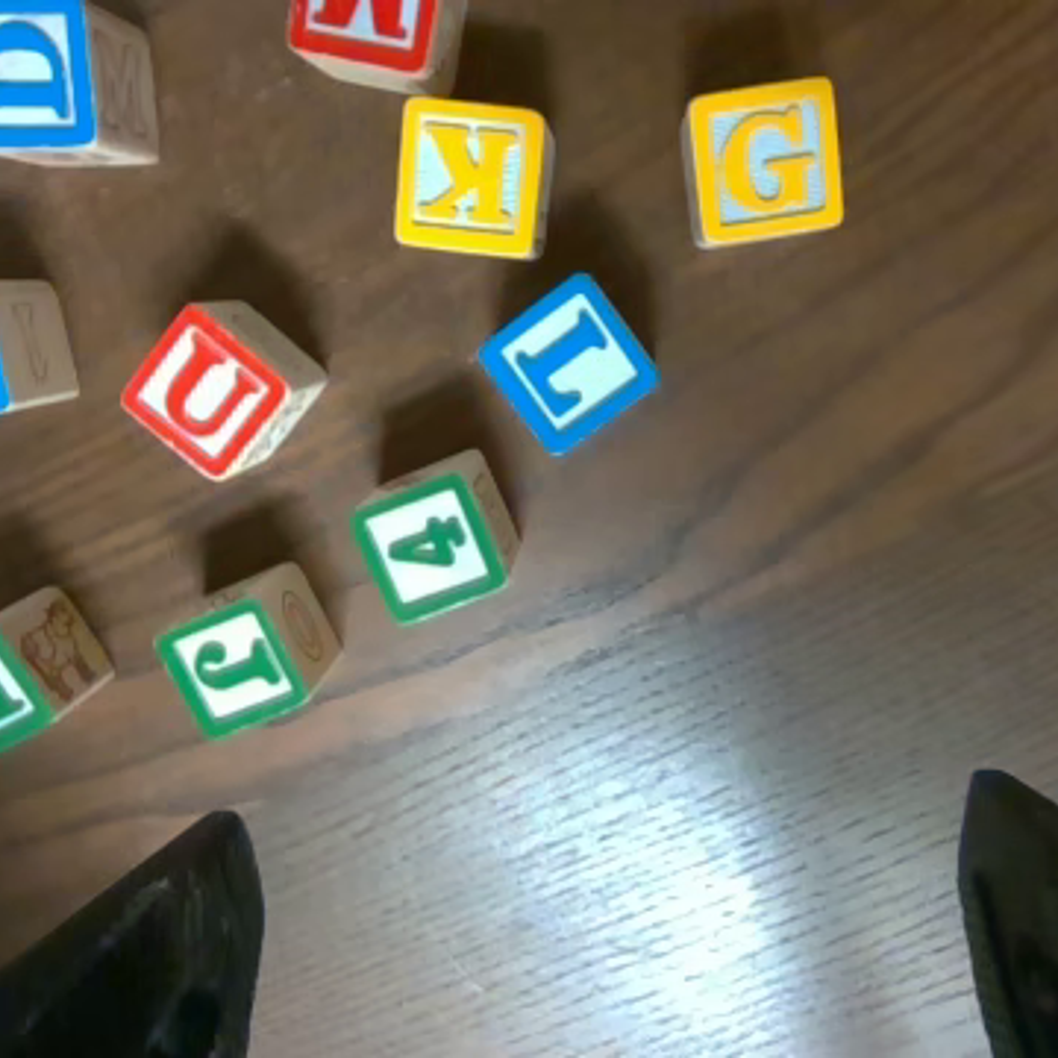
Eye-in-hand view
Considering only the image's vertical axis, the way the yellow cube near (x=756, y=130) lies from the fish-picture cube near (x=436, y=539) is up.
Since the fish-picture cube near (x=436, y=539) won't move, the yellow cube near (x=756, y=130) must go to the left in the image to meet it.
